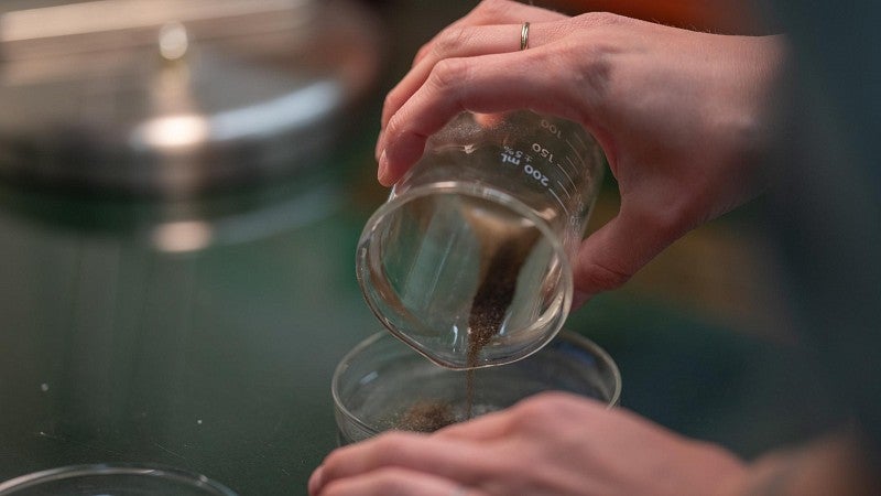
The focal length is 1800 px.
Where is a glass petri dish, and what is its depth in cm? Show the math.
Pixel: (456, 392)
Edges: (333, 395), (617, 368)
Apparent span = √((617 − 333)² + (395 − 368)²) = 285 px
Physical span ≈ 9.8 cm
Depth = focal length × physical span ÷ apparent span = 1800 × 9.8 ÷ 285 = 61.9 cm
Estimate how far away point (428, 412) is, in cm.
60.4
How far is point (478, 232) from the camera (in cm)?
59.9
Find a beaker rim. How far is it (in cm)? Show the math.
Pixel: (480, 194)
Edges: (361, 232), (573, 291)
Apparent span = √((573 − 361)² + (291 − 232)²) = 220 px
Physical span ≈ 6.4 cm
Depth = focal length × physical span ÷ apparent span = 1800 × 6.4 ÷ 220 = 52.4 cm
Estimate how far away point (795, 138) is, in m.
0.422
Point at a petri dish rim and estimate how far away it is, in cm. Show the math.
Pixel: (564, 333)
Edges: (330, 381), (617, 364)
Apparent span = √((617 − 330)² + (381 − 364)²) = 288 px
Physical span ≈ 9.7 cm
Depth = focal length × physical span ÷ apparent span = 1800 × 9.7 ÷ 288 = 60.6 cm
